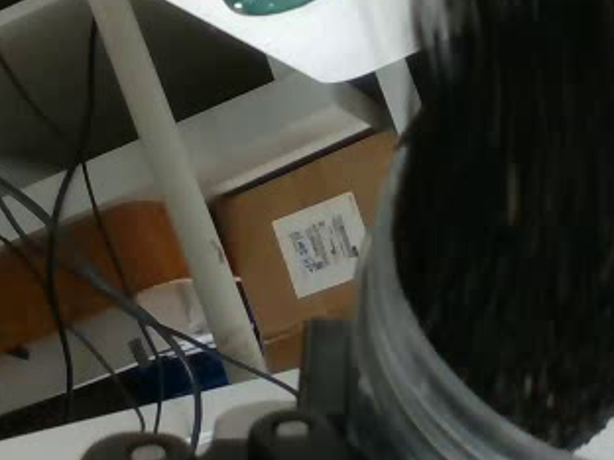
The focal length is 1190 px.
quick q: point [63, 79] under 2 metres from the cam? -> yep
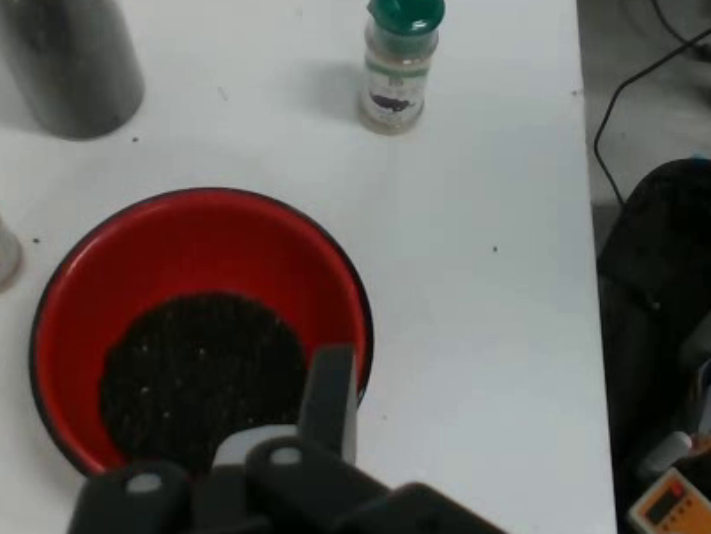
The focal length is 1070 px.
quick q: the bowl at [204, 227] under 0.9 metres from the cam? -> yep
